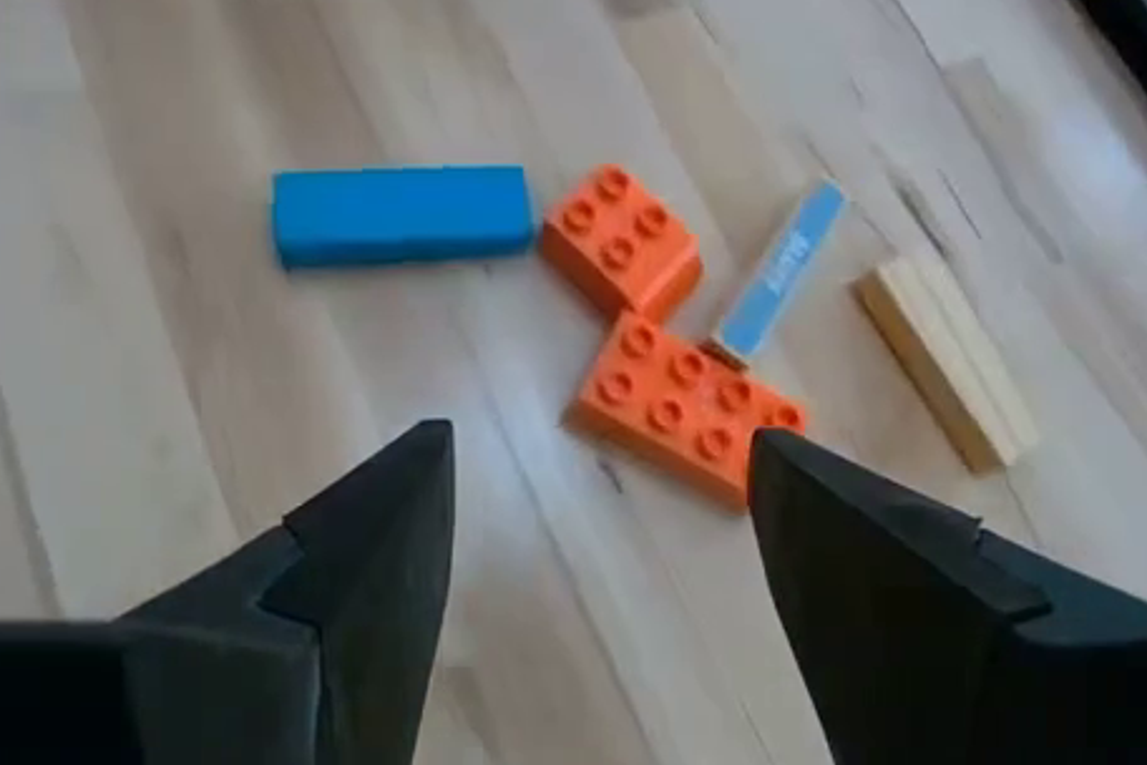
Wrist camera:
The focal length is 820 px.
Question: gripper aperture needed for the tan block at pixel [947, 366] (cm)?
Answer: 2.9 cm wide.

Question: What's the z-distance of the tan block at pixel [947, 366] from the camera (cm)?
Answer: Roughly 26.3 cm from the viewpoint.

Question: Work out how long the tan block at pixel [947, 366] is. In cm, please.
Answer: 7.4 cm.

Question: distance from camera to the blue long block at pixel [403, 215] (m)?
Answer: Somewhere near 0.238 m.

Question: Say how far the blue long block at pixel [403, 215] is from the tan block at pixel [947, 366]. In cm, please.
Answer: 17.9 cm or so.

